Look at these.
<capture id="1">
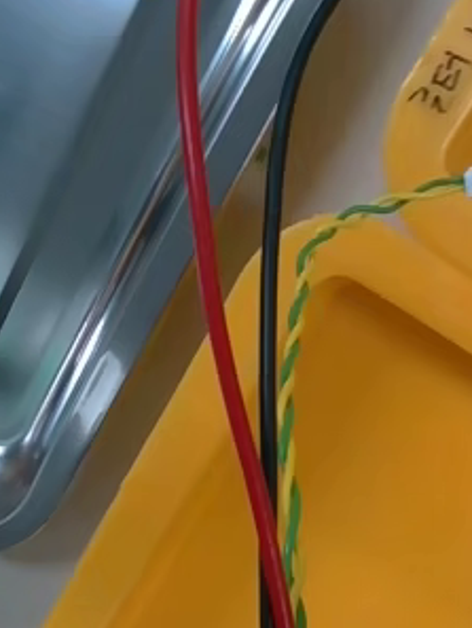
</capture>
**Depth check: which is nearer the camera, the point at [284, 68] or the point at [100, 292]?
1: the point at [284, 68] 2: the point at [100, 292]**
1

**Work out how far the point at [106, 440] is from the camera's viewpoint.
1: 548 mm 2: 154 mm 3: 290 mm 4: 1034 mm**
3

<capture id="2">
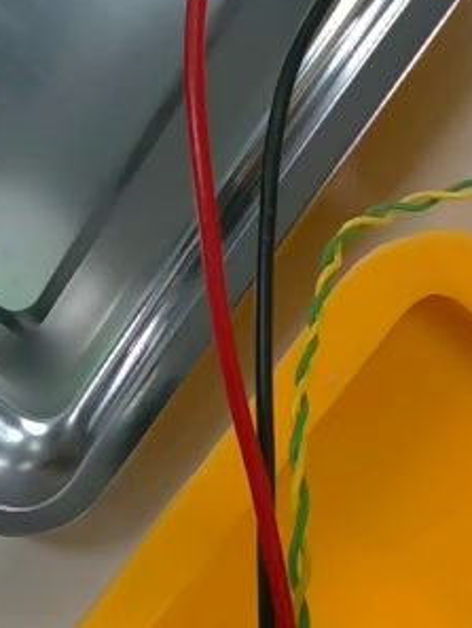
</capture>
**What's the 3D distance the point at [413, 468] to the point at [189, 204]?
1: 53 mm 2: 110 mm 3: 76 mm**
2

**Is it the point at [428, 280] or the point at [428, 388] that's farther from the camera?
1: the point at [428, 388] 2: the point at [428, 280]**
1

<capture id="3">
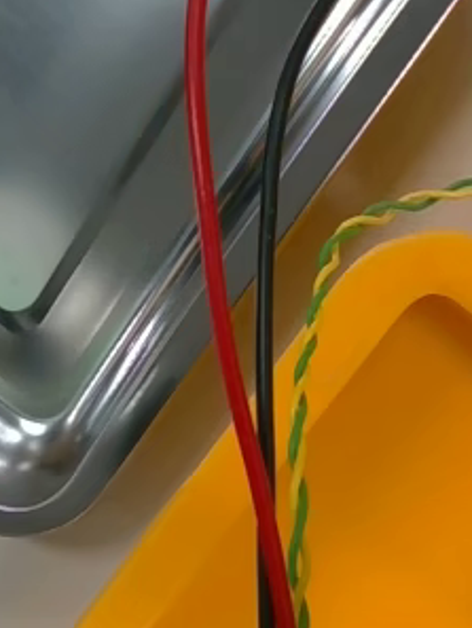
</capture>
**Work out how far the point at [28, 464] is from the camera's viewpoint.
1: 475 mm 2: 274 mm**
2

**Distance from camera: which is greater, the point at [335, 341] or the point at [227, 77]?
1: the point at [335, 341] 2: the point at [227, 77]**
2

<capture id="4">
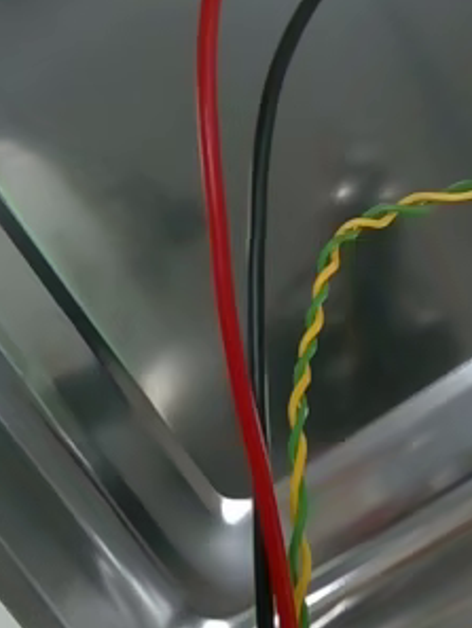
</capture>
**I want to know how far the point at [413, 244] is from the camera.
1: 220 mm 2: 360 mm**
1

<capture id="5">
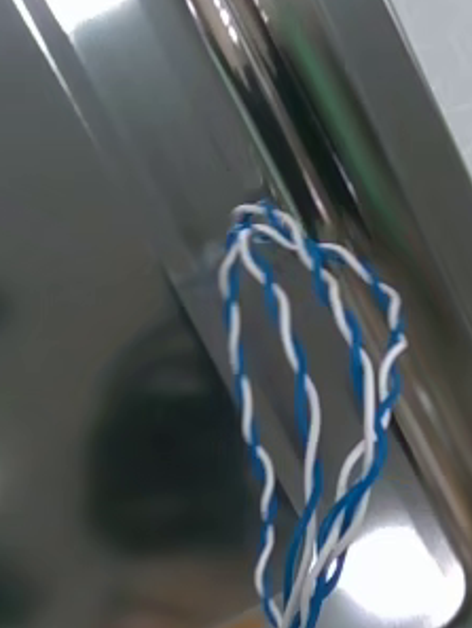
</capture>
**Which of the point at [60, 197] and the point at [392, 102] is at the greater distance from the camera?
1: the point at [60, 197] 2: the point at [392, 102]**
1

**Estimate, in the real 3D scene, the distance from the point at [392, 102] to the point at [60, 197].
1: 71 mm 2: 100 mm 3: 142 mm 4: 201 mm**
1

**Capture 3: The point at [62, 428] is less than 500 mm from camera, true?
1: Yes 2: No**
1

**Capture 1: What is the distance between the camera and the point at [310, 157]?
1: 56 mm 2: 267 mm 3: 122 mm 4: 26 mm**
2

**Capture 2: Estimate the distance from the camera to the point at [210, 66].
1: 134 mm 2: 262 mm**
2

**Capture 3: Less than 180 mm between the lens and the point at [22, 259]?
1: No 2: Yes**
1

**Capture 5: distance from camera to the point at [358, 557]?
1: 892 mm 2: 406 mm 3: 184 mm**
3

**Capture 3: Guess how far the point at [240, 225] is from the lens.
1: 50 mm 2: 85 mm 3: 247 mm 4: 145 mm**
3

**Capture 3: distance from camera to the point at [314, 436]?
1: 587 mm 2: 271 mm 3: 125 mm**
2

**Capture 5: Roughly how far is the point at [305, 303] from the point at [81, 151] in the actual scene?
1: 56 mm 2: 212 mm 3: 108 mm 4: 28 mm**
1

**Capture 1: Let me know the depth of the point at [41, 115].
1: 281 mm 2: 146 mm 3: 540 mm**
1

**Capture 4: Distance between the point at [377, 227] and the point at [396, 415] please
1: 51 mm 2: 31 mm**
1

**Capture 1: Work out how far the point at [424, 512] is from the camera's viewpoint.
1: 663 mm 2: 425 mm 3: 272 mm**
3

